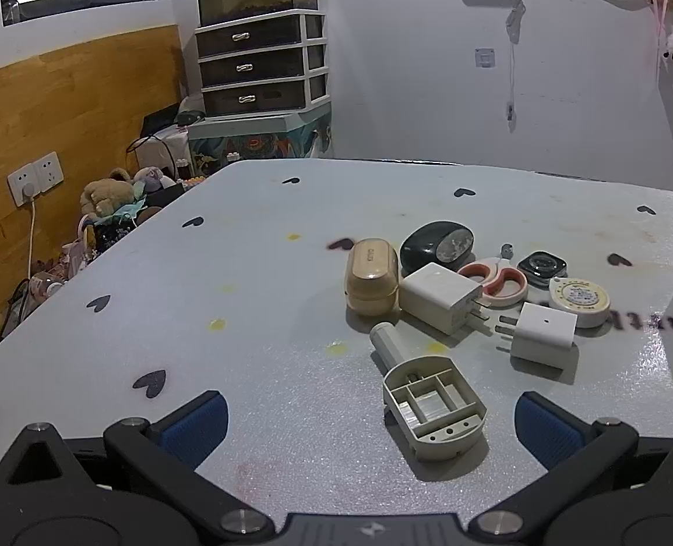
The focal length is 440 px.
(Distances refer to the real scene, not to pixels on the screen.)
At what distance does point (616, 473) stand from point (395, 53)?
1260mm

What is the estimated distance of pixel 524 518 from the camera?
56 mm

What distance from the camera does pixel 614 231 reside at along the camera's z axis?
420mm

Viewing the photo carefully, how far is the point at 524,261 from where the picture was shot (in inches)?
14.38

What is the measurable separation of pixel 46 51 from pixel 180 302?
962mm

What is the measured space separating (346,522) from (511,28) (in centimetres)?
124.8

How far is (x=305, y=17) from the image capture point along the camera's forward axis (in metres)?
1.002

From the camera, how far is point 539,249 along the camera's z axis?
40.0cm

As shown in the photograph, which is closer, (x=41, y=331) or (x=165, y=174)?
(x=41, y=331)

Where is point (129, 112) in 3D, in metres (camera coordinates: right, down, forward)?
(-0.630, -0.485, 1.143)

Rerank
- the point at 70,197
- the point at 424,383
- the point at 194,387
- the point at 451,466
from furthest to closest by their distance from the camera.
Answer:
the point at 70,197 > the point at 194,387 > the point at 424,383 > the point at 451,466

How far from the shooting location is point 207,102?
1.151 m

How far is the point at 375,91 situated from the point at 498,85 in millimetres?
359

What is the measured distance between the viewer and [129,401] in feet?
0.921

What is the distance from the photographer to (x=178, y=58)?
130.0 centimetres

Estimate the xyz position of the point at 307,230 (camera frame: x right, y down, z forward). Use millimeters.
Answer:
(-32, -46, 479)

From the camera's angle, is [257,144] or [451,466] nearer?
[451,466]

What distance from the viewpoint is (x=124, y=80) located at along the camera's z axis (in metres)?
1.101

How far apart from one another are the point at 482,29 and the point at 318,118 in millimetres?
529

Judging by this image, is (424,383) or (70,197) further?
(70,197)

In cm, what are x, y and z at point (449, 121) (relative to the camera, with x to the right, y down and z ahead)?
(32.1, -44.2, 118.1)

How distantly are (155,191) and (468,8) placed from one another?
38.16 inches

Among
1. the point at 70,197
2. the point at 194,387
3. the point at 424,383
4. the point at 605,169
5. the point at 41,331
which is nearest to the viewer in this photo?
the point at 424,383
